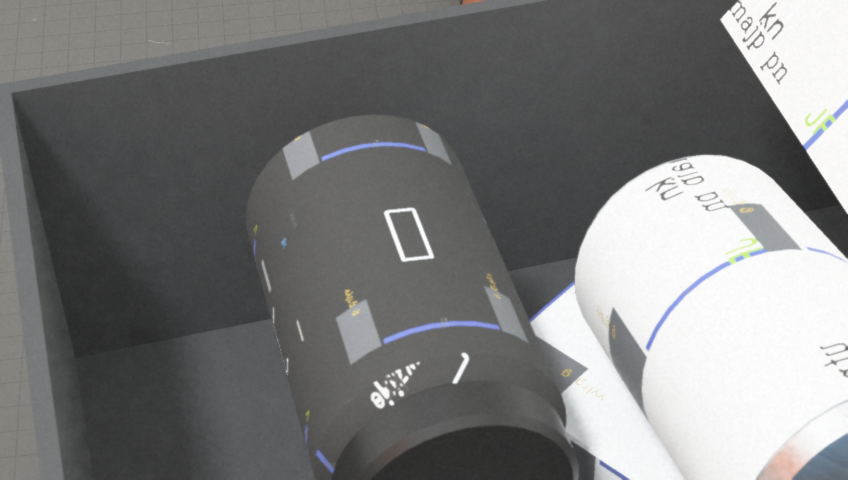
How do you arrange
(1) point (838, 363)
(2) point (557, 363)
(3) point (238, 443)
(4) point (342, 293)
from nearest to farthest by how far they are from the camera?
(1) point (838, 363)
(4) point (342, 293)
(2) point (557, 363)
(3) point (238, 443)

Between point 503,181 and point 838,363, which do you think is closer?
point 838,363

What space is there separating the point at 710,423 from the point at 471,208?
111 mm

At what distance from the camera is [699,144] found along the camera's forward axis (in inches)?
23.27

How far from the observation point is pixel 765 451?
0.37 m

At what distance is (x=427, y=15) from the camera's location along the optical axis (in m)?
0.53

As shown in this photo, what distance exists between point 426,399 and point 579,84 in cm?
18.2

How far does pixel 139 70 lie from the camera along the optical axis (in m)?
0.51

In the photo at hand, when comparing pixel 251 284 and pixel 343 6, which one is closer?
pixel 251 284

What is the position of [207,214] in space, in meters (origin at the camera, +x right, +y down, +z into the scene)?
(-0.071, -0.008, 0.554)

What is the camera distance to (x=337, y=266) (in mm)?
445

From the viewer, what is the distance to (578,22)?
54.0cm

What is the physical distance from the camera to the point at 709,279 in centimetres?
41.4

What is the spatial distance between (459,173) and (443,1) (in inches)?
10.24

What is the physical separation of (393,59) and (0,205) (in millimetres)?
195

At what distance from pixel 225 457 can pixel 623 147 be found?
171 millimetres

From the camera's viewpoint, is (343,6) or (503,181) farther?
(343,6)

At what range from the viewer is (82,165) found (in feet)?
1.73

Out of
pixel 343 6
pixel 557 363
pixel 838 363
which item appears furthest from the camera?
pixel 343 6

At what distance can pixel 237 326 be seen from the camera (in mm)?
593

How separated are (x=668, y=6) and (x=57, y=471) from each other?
0.26 metres

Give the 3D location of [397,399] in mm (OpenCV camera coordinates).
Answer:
(-6, 39, 413)

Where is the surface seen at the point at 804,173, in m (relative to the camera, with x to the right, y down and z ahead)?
(0.138, -0.024, 0.615)
